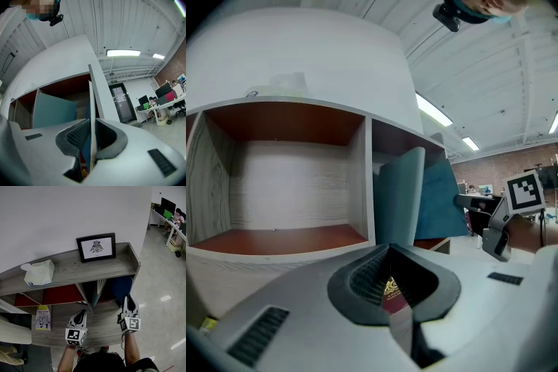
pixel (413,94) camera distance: 469 mm
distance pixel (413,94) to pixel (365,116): 539 mm
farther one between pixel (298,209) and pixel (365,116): Pixel (298,209)
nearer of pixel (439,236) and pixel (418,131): Pixel (439,236)
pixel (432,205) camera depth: 265 mm
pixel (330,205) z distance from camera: 257 mm
